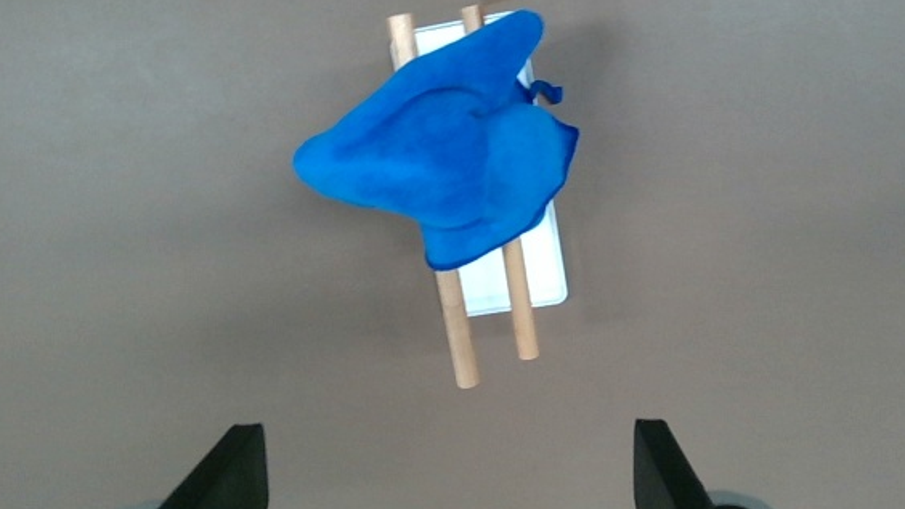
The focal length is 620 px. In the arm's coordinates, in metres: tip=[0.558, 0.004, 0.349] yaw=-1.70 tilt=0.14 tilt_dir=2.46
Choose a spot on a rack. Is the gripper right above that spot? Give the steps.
Rack: pixel (539, 272)
Spot straight below the gripper: (502, 224)
Offset right in the picture ≈ 0.022 m
Offset up in the picture ≈ -0.072 m
Picture right, in the arm's axes = (cos(yaw), sin(yaw)) = (cos(-1.70), sin(-1.70)) = (-0.129, -0.992)
Picture up, in the arm's axes = (-sin(yaw), cos(yaw)) = (0.992, -0.129)
Move = offset right · picture right + offset up · picture up = 0.022 · (-0.129, -0.992) + (-0.072) · (0.992, -0.129) = (-0.074, -0.013) m
Goal = tip + move = (0.558, 0.004) + (-0.074, -0.013) = (0.484, -0.009) m
Length of the move = √((-0.074)² + (-0.013)²) = 0.075 m
Lined up (within 0.02 m)? 0.075 ≥ 0.02, so no
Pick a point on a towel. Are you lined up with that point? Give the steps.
Towel: pixel (442, 150)
Spot straight below the gripper: (502, 224)
Offset right in the picture ≈ -0.032 m
Offset up in the picture ≈ 0.050 m
Picture right, in the arm's axes = (cos(yaw), sin(yaw)) = (cos(-1.70), sin(-1.70)) = (-0.129, -0.992)
Picture up, in the arm's axes = (-sin(yaw), cos(yaw)) = (0.992, -0.129)
Move = offset right · picture right + offset up · picture up = -0.032 · (-0.129, -0.992) + 0.050 · (0.992, -0.129) = (0.054, 0.025) m
Goal = tip + move = (0.558, 0.004) + (0.054, 0.025) = (0.612, 0.029) m
Length of the move = √(0.054² + 0.025²) = 0.060 m
Lined up (within 0.02 m)? 0.060 ≥ 0.02, so no
